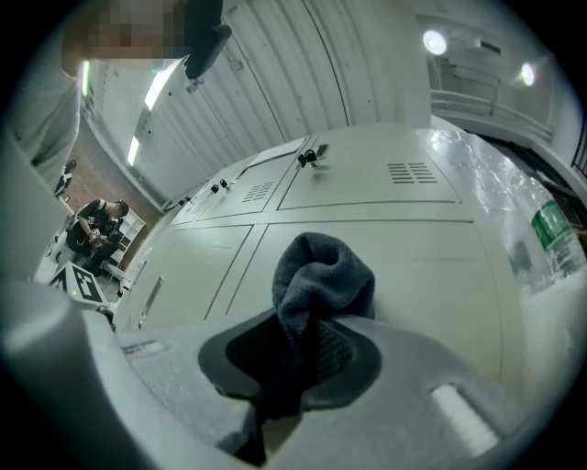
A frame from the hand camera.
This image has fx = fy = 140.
### Which is nearer to us in this shot, the spot at pixel 348,167 or the cloth at 315,274?
The cloth at 315,274, I think.

### Camera-wise, the spot at pixel 181,237 or the spot at pixel 250,283, which is closer?
The spot at pixel 250,283 is closer.

### Distance of the spot at pixel 173,296 from the lens?
It's about 0.190 m away.

### Measured from the camera, is the spot at pixel 171,210 farther than the spot at pixel 352,208?
yes

### From the camera, how far is the spot at pixel 278,115?
About 1.264 m.

